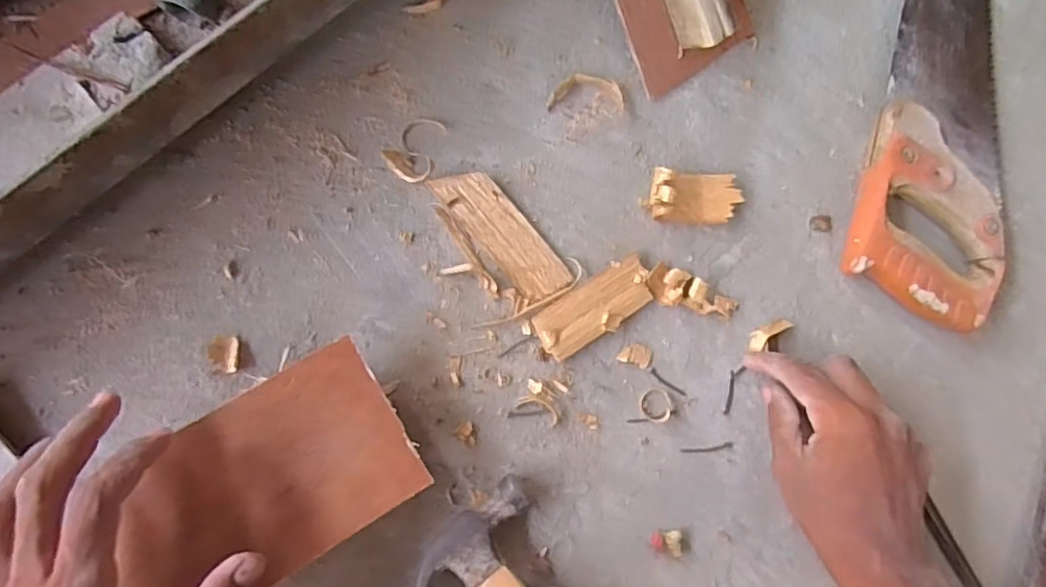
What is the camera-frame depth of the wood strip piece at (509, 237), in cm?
41.7
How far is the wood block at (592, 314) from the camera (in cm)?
41.7
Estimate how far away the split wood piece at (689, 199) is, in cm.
42.6
